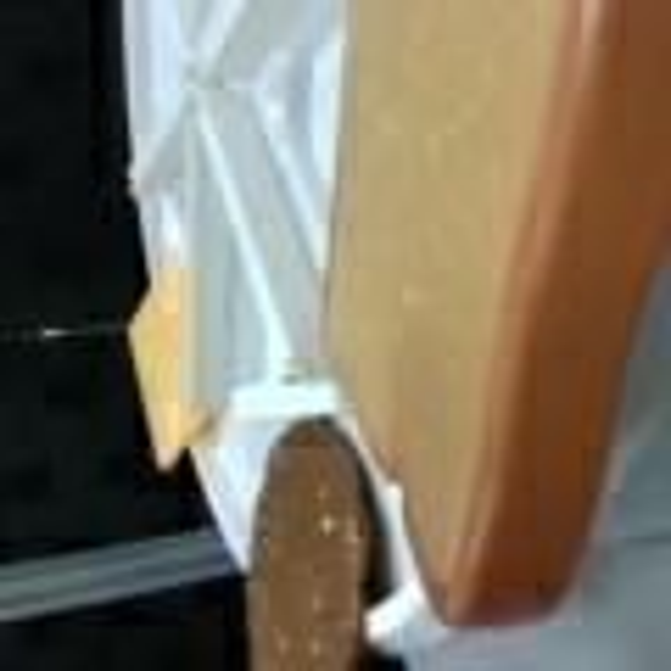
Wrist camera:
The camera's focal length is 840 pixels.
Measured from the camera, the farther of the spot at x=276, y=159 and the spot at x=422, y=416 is the spot at x=276, y=159.
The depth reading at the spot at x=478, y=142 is 86 millimeters.
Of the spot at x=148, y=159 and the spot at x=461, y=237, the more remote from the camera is the spot at x=148, y=159.
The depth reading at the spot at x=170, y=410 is 298 millimeters.
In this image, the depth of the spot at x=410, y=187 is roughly 107 millimeters.
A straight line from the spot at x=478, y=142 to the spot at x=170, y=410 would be 230 millimeters long.
